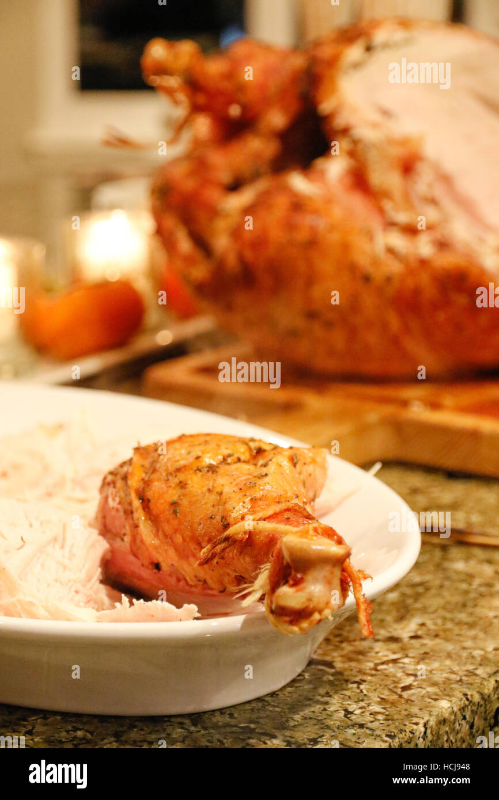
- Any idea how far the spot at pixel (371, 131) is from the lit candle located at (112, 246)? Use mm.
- 417 millimeters.
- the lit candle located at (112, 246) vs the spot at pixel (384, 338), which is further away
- The lit candle located at (112, 246).
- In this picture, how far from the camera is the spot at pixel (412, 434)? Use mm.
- 981 millimeters.
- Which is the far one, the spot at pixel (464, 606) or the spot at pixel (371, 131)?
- The spot at pixel (371, 131).
